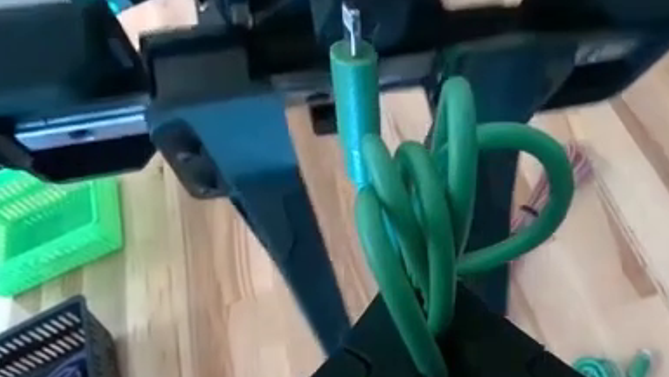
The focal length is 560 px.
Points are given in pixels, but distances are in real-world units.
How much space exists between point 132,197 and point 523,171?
0.374 m

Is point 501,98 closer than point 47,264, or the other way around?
point 501,98

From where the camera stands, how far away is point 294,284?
131 millimetres

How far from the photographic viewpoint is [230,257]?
0.493 m

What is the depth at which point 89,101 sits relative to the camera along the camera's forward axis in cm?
12.9

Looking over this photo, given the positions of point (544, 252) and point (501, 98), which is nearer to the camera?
point (501, 98)

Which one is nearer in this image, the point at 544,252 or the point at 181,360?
the point at 544,252

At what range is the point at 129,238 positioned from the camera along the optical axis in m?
0.543

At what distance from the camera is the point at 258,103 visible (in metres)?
0.126

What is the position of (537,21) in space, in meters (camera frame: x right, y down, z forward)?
(0.056, -0.045, 0.152)

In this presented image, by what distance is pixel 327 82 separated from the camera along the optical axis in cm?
14.7

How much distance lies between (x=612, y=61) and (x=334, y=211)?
33.9 cm

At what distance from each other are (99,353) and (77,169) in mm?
328

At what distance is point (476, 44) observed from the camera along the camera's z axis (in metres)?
0.143

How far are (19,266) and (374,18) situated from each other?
1.569 ft

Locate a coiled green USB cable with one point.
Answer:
[423,204]

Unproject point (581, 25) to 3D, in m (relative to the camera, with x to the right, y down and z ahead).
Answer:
(0.063, -0.042, 0.141)

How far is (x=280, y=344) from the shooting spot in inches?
17.12
